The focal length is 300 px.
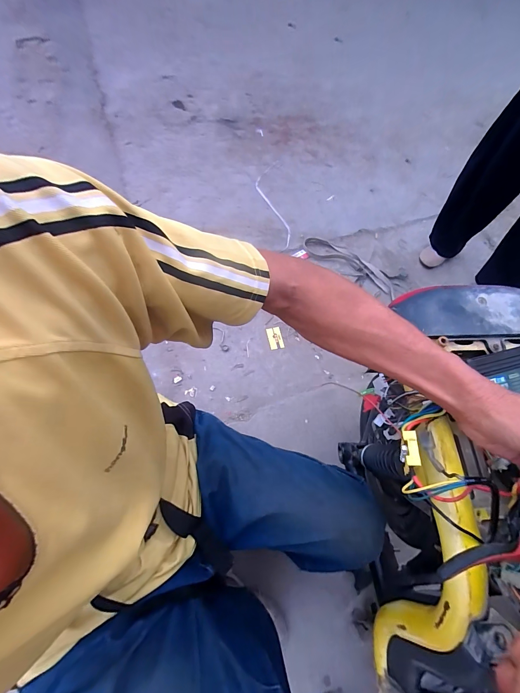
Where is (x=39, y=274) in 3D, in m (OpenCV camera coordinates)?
(-0.131, -0.044, 0.185)

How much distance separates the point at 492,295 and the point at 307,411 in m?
0.637

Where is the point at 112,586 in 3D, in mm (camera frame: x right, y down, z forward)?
(-184, 302, 398)

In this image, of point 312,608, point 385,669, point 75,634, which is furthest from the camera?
point 312,608

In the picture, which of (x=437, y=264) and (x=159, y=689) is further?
(x=437, y=264)

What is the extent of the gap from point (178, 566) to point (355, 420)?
0.655m

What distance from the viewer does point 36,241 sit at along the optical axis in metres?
0.179

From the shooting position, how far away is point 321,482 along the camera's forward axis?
52.1cm

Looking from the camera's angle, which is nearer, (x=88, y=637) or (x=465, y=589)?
(x=465, y=589)

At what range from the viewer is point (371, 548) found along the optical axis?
0.479 meters

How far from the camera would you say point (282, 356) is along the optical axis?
1.060 metres

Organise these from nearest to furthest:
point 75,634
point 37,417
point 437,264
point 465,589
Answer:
1. point 37,417
2. point 465,589
3. point 75,634
4. point 437,264

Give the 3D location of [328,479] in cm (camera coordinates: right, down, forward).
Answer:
(12.3, 23.2, 52.8)

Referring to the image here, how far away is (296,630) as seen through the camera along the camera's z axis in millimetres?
711

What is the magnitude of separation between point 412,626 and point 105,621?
0.409 metres

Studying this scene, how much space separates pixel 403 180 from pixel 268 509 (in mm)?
1612

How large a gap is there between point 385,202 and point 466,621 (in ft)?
4.846

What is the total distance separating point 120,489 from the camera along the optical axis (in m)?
0.299

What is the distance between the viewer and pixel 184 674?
0.369 metres

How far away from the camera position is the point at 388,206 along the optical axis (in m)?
1.359

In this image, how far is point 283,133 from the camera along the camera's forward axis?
4.856ft

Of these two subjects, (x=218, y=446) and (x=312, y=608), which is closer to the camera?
(x=218, y=446)

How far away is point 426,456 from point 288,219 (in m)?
1.232
